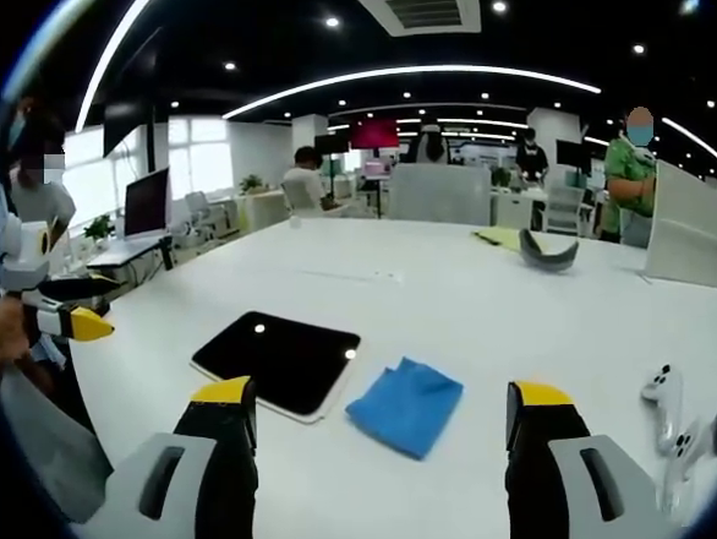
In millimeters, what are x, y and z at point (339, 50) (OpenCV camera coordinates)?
(-321, -3233, 2774)

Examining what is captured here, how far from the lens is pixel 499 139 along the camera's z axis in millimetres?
4924

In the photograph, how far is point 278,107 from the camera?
5078 mm

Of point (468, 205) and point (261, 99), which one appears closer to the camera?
point (468, 205)

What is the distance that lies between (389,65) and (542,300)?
4.479 metres

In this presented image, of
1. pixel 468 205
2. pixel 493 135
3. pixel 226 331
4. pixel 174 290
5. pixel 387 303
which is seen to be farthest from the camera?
pixel 493 135

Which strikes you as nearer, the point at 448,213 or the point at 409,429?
the point at 409,429

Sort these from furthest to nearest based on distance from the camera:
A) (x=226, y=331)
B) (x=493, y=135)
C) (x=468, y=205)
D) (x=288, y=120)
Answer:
(x=288, y=120) > (x=493, y=135) > (x=468, y=205) > (x=226, y=331)

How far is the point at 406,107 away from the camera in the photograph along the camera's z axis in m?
5.373

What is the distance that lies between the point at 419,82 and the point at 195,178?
4974 millimetres

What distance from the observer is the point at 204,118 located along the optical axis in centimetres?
410.3

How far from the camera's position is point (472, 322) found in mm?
352

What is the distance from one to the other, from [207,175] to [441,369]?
574.0cm

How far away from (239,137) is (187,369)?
20.901 ft

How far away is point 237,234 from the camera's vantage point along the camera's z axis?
158.90 inches

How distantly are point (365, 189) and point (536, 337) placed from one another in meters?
5.187

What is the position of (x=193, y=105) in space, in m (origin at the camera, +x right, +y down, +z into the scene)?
(-3.365, -3.275, 3.599)

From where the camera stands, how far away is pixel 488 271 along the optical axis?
523mm

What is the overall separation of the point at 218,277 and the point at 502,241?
2.661 ft

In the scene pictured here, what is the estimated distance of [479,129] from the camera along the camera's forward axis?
5044mm

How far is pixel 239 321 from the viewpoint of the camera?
1.261 ft

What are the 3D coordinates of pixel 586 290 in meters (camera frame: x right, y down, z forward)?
(0.485, 0.047, 0.385)

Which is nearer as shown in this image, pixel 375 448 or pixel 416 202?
pixel 375 448
